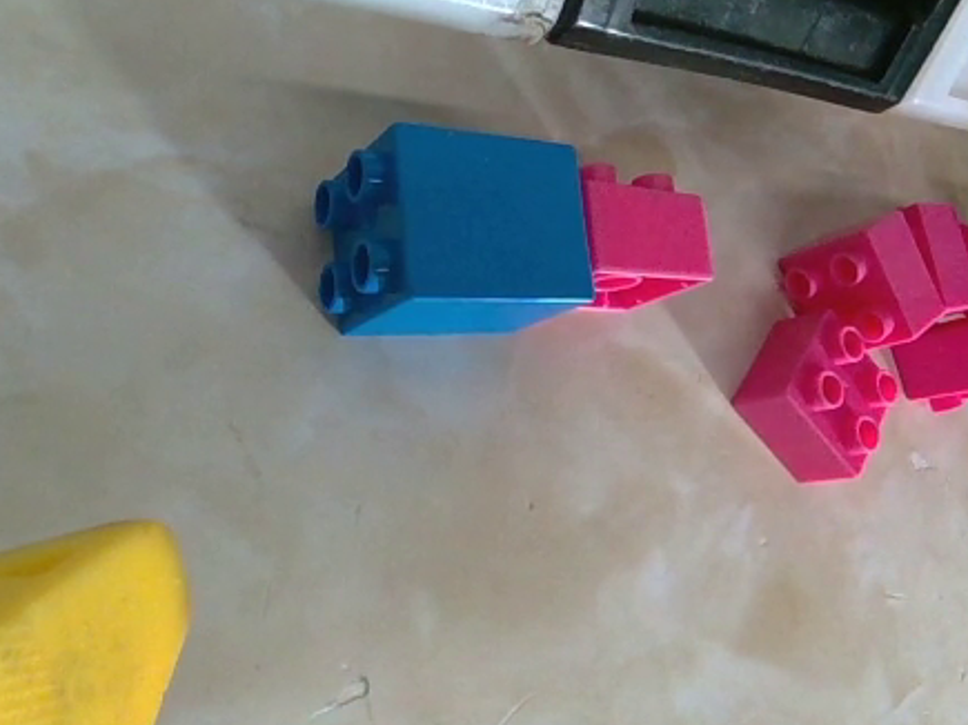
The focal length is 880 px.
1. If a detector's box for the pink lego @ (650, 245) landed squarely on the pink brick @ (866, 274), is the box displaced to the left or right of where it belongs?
right
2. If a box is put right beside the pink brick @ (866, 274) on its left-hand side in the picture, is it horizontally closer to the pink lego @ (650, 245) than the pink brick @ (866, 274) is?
yes
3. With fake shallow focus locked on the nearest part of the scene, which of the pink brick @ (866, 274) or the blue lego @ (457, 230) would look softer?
the pink brick
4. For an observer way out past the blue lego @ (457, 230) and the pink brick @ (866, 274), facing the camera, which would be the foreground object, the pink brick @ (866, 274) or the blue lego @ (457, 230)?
the pink brick
